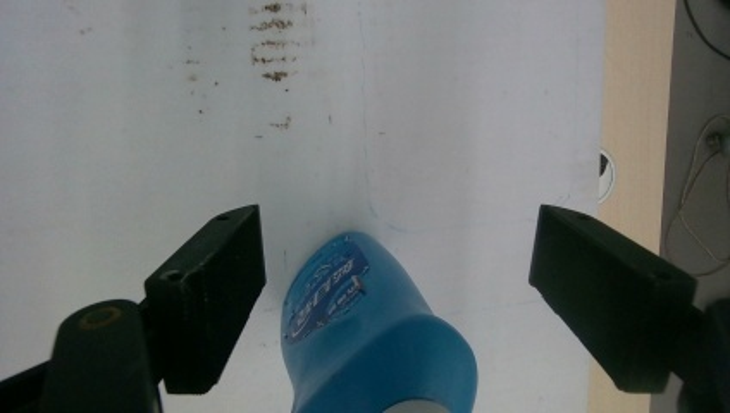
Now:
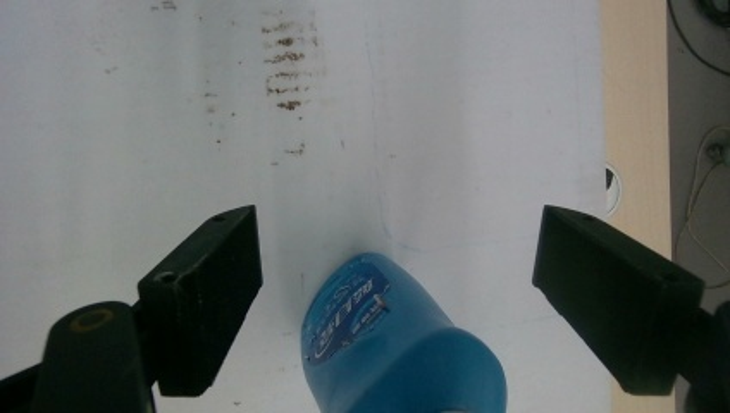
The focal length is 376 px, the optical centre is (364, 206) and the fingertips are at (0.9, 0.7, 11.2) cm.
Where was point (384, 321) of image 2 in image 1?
[360, 303]
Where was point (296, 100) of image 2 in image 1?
[283, 71]
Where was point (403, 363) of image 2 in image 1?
[372, 349]
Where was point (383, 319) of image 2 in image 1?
[358, 301]
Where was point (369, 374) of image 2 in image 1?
[339, 357]
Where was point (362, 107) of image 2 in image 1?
[351, 81]
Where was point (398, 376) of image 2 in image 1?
[366, 361]
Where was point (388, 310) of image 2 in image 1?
[364, 292]
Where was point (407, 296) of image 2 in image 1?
[385, 279]
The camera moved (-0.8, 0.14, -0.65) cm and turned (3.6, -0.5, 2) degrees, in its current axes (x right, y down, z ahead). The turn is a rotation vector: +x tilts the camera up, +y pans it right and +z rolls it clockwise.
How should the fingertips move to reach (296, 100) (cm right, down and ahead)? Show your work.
Match in image 1: (283, 71)
Lens distortion: small, but there's too little parallax to triangulate reliably
Depth by eye ≈ 27.2 cm
Right of the camera = (x - centre x) × depth / focal length = (296 - 364) × 27.2 / 376 = -4.9 cm
Down from the camera = (y - centre y) × depth / focal length = (100 - 206) × 27.2 / 376 = -7.7 cm
Offset = (right, down, depth) - fingertips = (-4.9, -7.7, 27.2) - (0.9, 0.7, 11.2) = (-5.8, -8.4, 16.0) cm
Would the fingertips close on that exact spot? no
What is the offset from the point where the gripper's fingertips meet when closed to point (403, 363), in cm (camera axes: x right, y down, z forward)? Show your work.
Match in image 1: (372, 349)
Lens distortion: small
With the camera's turn undone = (372, 349) rotated by (-3.6, 0.5, -2) degrees = (381, 376)
Disparity in x = 381 - 403 = -22 px
Pixels from centre = 381 - 364 = 17 px
Depth = (focal length × move right - pixels from centre × move ahead) / disparity = (376 × (-0.8) - 17 × (-0.65)) / (-22) = (-300.8 - (-11.05)) / (-22) = -289.75 / (-22) = 13.2 cm
Right of the camera = (x - centre x) × depth / focal length = (403 - 364) × 13.2 / 376 = 1.4 cm
Down from the camera = (y - centre y) × depth / focal length = (363 - 206) × 13.2 / 376 = 5.5 cm
Offset = (right, down, depth) - fingertips = (1.4, 5.5, 13.2) - (0.9, 0.7, 11.2) = (0.5, 4.8, 2.0) cm
Would the fingertips close on that exact spot? no
